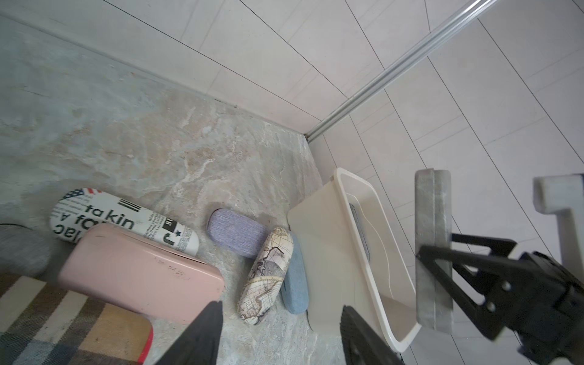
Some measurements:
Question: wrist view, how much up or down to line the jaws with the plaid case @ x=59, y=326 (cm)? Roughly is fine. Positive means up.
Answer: -8

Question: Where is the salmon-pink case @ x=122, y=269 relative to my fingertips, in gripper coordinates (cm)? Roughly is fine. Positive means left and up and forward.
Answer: 17, -8, 10

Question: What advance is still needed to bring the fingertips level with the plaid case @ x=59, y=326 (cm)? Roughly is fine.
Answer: 4

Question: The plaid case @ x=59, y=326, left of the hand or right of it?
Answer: left

